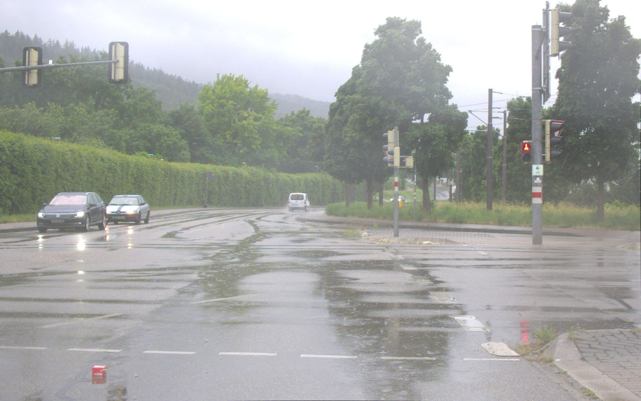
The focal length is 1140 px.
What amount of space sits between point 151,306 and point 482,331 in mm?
4361

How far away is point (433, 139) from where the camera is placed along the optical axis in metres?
55.1

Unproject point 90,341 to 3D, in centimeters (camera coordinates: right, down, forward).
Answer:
(-222, 141, 1116)

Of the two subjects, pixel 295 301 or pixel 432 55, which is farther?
pixel 432 55

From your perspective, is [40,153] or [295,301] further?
[40,153]

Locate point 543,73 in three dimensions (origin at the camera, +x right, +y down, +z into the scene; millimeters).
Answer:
(6211, -3392, 31649)

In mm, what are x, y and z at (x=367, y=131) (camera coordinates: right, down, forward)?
(2311, -3009, 53486)

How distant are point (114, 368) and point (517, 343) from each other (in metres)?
3.95

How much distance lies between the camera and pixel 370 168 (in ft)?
210

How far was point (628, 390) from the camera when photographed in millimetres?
8505

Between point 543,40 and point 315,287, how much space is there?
55.4ft

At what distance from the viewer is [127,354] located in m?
10.3

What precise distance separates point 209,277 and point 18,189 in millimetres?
35913

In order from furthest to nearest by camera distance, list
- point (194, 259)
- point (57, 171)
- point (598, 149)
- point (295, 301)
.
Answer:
point (57, 171), point (598, 149), point (194, 259), point (295, 301)

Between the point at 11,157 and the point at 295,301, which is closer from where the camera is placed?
the point at 295,301

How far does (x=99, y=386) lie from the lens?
29.3 feet

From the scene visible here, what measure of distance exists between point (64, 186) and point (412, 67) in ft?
64.6

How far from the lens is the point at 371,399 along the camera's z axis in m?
8.16

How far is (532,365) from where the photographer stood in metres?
9.62

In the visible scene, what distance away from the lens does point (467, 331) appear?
1210 cm

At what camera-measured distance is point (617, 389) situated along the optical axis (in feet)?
27.9

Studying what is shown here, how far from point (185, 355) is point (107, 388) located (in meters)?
1.41

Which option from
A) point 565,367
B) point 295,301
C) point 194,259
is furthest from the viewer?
point 194,259
